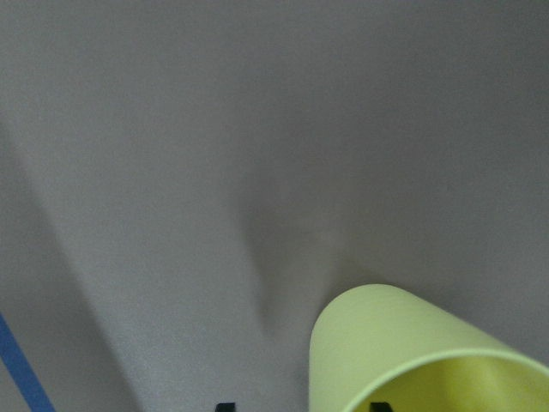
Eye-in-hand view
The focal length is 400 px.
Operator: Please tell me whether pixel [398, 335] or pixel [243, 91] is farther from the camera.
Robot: pixel [243, 91]
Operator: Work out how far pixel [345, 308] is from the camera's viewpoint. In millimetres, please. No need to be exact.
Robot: 161 millimeters
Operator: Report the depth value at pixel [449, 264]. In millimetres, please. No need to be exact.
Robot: 180 millimeters
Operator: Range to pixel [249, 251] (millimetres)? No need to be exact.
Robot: 175 millimeters
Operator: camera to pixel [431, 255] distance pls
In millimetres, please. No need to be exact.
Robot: 179 millimeters
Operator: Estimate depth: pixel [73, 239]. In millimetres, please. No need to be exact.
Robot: 172 millimeters
